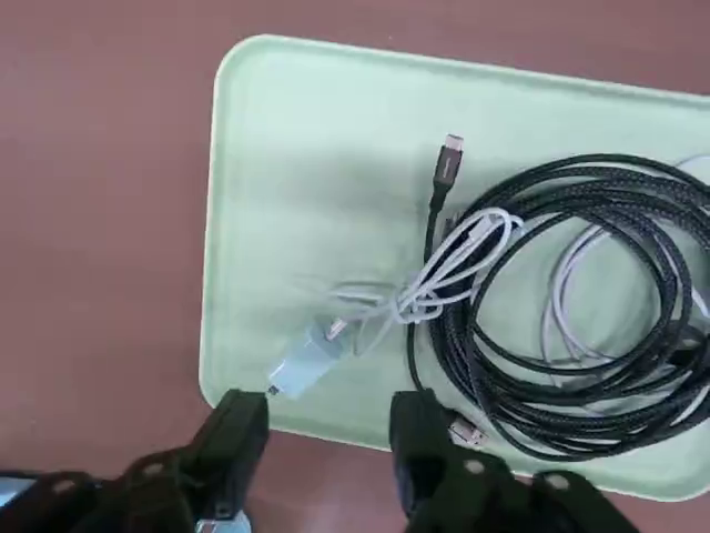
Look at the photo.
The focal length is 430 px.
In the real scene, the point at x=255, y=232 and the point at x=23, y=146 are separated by 17 cm, point to point.
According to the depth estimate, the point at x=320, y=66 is 26 cm from the camera.
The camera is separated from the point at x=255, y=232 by 29 cm.
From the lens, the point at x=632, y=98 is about 25 cm away.
